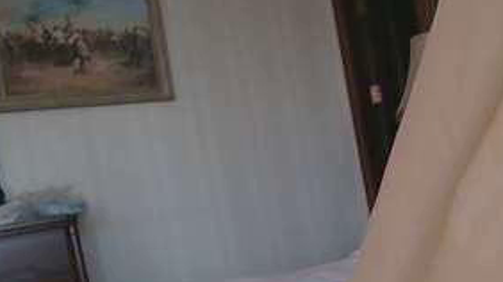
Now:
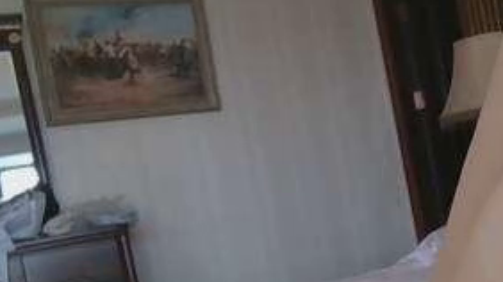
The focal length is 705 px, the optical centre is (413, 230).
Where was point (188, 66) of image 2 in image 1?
[140, 55]
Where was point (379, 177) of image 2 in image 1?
[335, 170]
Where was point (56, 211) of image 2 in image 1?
[1, 200]
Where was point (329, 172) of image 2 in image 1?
[284, 164]
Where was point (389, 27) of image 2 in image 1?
[347, 20]
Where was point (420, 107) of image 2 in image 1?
[376, 102]
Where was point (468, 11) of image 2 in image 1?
[425, 6]
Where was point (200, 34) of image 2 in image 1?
[153, 22]
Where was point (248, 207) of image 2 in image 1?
[202, 199]
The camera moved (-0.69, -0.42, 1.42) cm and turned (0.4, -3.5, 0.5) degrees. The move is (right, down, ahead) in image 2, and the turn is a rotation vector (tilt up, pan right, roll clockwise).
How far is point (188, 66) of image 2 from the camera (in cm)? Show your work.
Match in image 1: (140, 55)
Lens distortion: small
Corrected for the turn = (140, 55) rotated by (-0.4, 3.5, -0.5) degrees = (187, 66)
Parallax in x = 187 - 188 = -1 px, too small to triangulate
Depth ≈ 351.6 cm
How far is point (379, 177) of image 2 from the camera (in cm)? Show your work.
Match in image 1: (335, 170)
Lens distortion: small
Corrected for the turn = (335, 170) rotated by (-0.4, 3.5, -0.5) degrees = (378, 176)
Parallax in x = 378 - 379 = -1 px, too small to triangulate
Depth ≈ 397.5 cm
